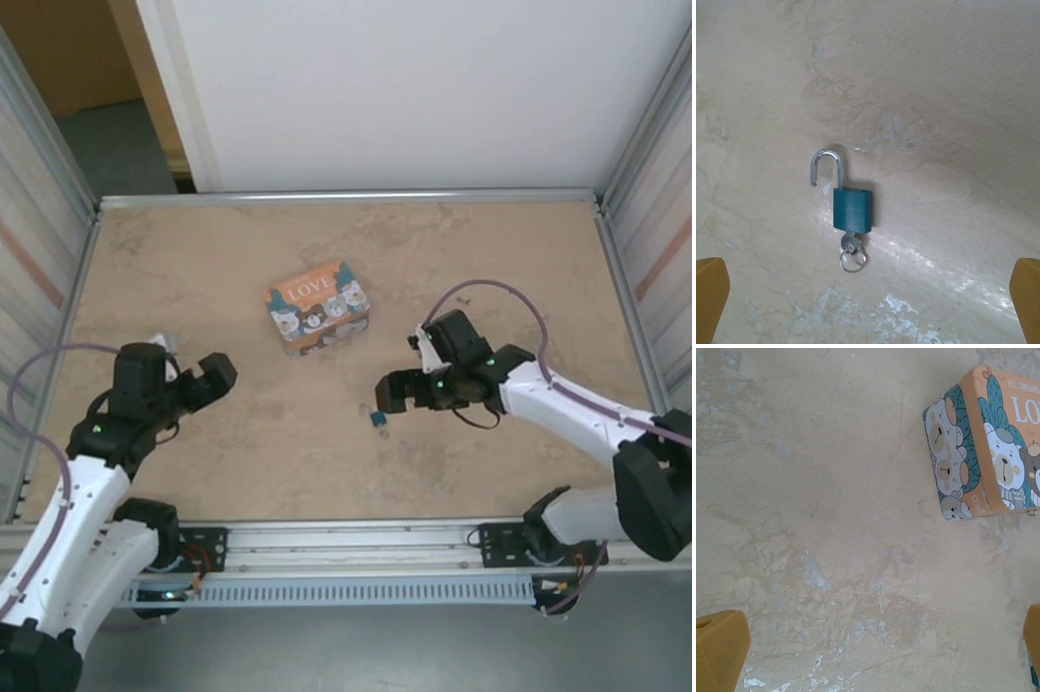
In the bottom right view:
fingertips to the box at 1012,441:
215 mm
